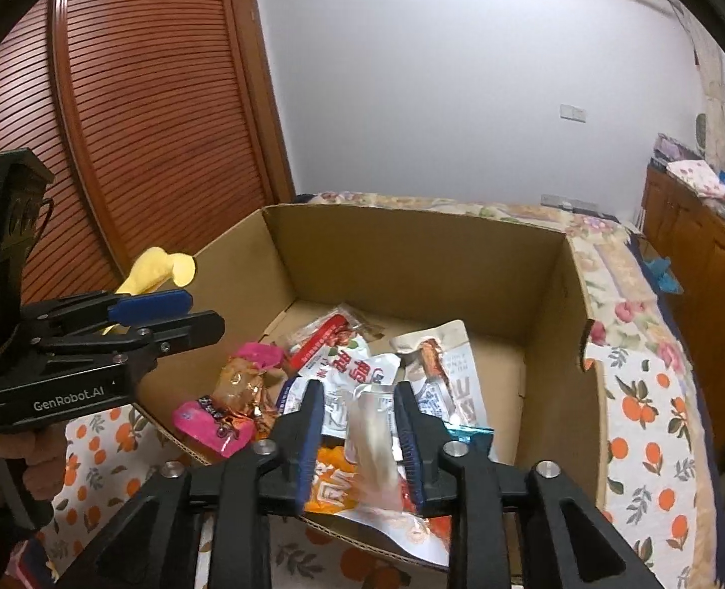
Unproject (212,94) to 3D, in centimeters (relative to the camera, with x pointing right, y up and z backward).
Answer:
(-51.7, 71.1, -82.1)

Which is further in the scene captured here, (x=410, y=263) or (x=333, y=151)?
(x=333, y=151)

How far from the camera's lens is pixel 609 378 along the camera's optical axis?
0.225 metres

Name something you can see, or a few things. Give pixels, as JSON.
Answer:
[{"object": "clear-wrapped white snack", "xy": [371, 449]}]

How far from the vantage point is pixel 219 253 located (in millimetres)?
274

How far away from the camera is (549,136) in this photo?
1.452 m

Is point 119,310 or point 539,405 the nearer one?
point 119,310

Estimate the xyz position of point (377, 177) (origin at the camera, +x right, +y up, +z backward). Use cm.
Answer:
(10.7, 81.1, -204.1)

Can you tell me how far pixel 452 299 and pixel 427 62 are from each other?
182.1cm

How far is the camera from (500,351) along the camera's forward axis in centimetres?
27.7

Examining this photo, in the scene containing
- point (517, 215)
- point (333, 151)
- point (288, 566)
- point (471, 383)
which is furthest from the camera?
point (333, 151)

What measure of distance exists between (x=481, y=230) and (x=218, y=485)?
9.69 inches

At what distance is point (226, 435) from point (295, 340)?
4.52 inches

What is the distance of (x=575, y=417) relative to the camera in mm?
116

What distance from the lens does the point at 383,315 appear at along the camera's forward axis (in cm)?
33.9

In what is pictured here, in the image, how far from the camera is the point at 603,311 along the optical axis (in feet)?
2.099

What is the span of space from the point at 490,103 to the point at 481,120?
127mm

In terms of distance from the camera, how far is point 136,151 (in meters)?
0.625
